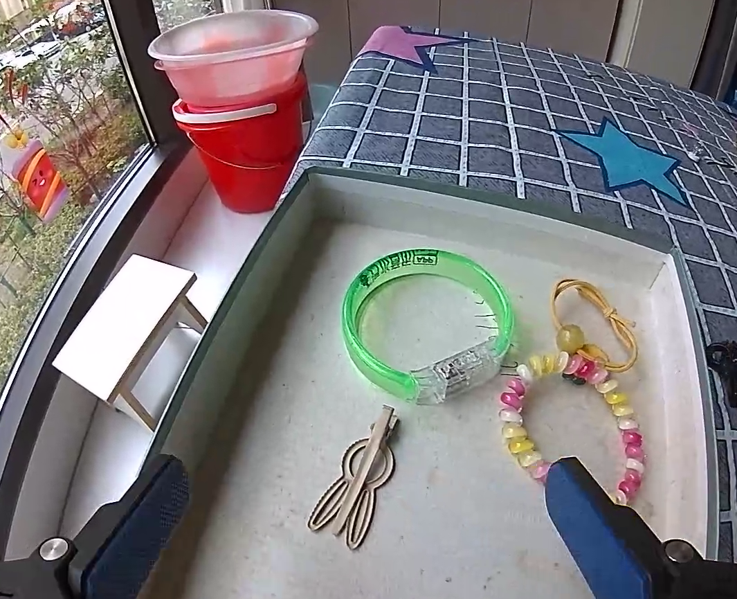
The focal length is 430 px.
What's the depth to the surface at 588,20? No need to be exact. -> 103 centimetres.
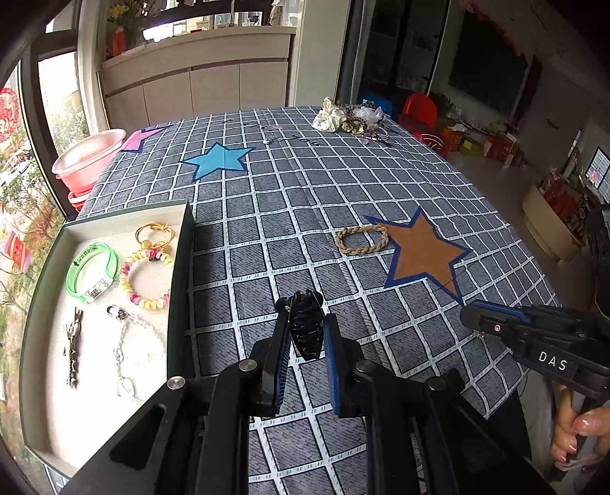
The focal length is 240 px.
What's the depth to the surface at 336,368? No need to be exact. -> 8 centimetres.
